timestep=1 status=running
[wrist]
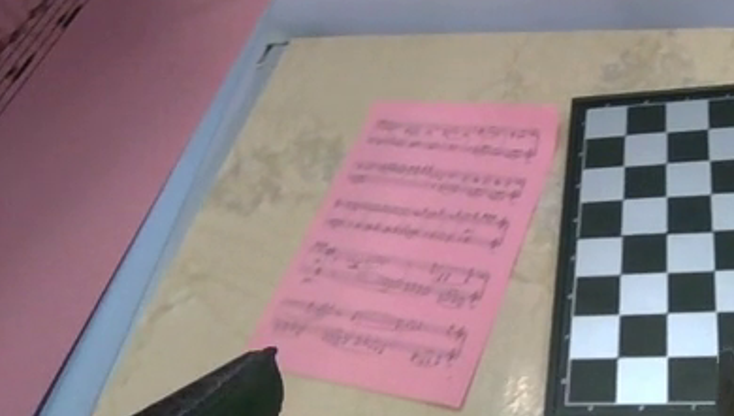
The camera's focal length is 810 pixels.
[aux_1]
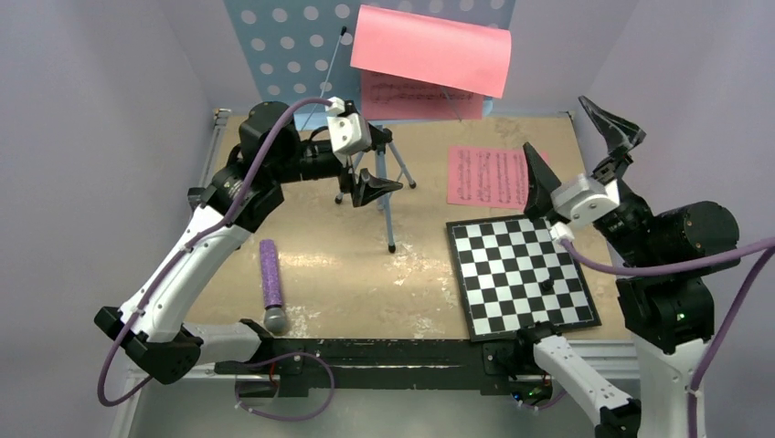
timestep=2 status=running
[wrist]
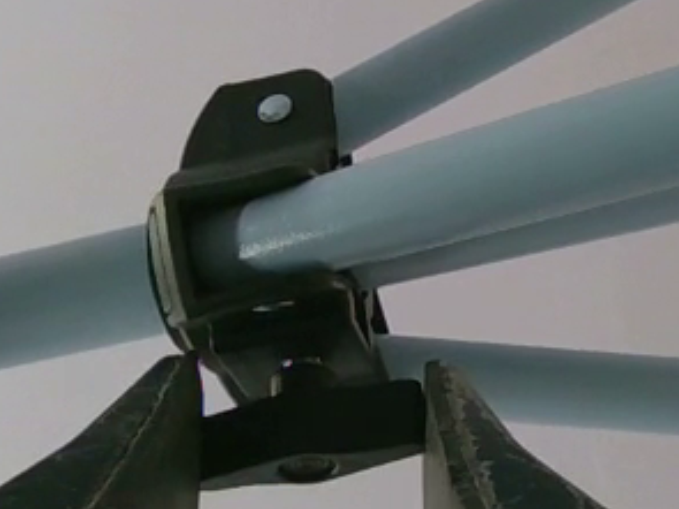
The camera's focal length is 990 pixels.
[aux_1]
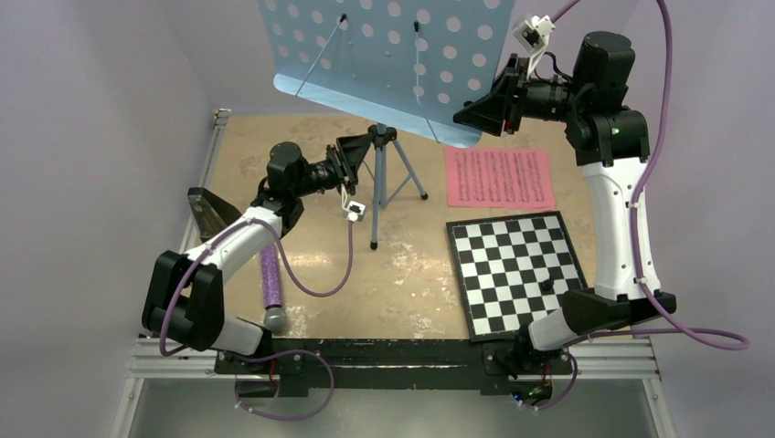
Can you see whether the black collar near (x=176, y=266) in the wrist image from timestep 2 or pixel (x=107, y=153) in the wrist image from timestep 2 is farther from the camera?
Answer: pixel (x=107, y=153) in the wrist image from timestep 2
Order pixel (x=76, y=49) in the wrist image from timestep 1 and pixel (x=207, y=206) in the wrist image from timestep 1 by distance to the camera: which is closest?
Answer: pixel (x=76, y=49) in the wrist image from timestep 1
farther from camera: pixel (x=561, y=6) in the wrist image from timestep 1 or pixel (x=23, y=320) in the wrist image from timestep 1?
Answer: pixel (x=561, y=6) in the wrist image from timestep 1
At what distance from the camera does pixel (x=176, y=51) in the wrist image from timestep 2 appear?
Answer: around 601 mm
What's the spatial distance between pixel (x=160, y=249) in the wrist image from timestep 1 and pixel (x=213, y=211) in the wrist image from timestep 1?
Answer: around 60 mm
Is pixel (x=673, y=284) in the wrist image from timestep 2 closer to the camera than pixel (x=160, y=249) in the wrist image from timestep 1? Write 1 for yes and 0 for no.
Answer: 1
